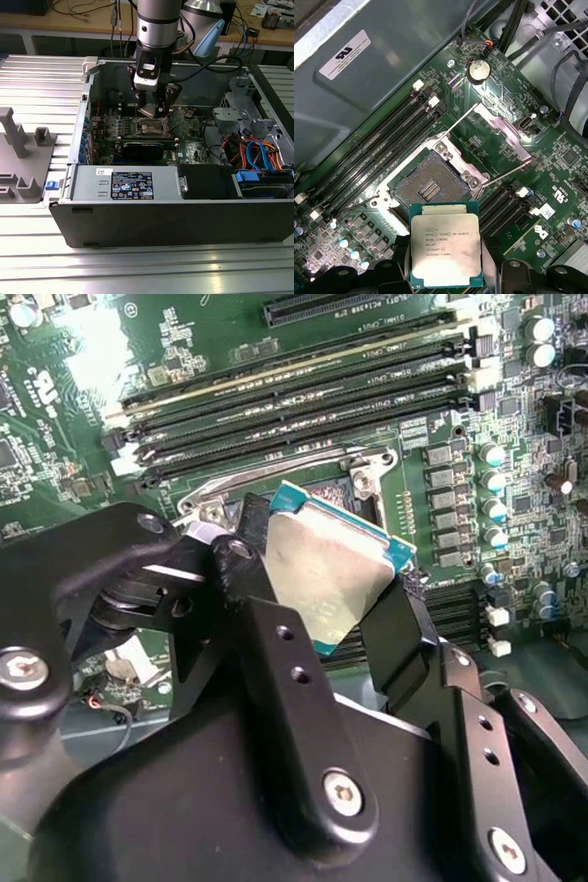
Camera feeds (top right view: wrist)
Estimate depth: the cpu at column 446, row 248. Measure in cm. 14.6 cm
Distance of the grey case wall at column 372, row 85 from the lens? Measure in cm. 18.3 cm
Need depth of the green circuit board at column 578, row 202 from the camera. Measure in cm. 24.1 cm
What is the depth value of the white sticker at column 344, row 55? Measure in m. 0.121 m
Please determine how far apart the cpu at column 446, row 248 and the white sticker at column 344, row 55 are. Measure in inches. 4.8 in
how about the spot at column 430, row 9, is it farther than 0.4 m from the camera no
